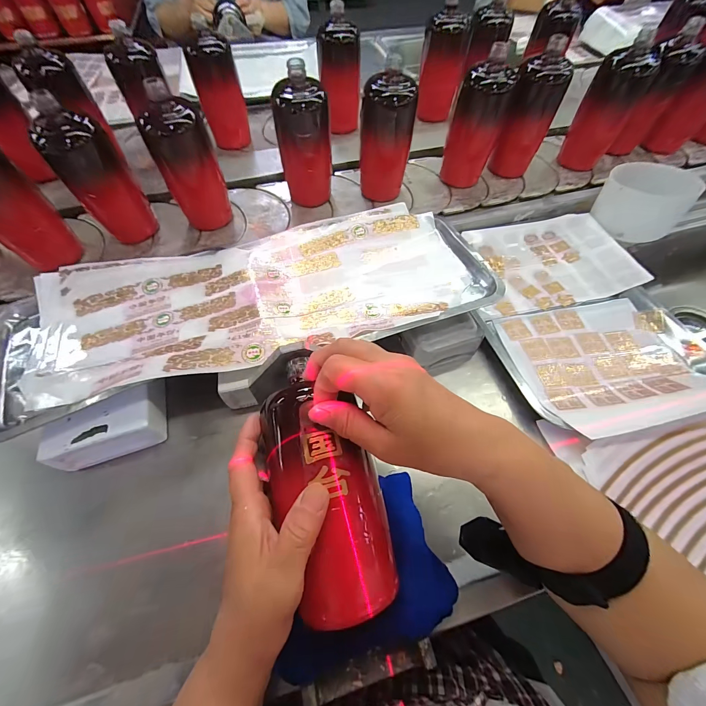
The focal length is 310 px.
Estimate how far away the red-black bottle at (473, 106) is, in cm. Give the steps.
Edges: (502, 41), (454, 187)
Real size ≈ 26.6 cm
Size in pixels = √((502 - 454)² + (187 - 41)²) = 154 px
Distance = focal length · real size / size in pixels = 310 · 26.6 / 154 = 53.5 cm
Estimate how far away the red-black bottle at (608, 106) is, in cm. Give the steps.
Edges: (656, 24), (568, 170)
Real size ≈ 31.2 cm
Size in pixels = √((656 - 568)² + (170 - 24)²) = 170 px
Distance = focal length · real size / size in pixels = 310 · 31.2 / 170 = 56.9 cm
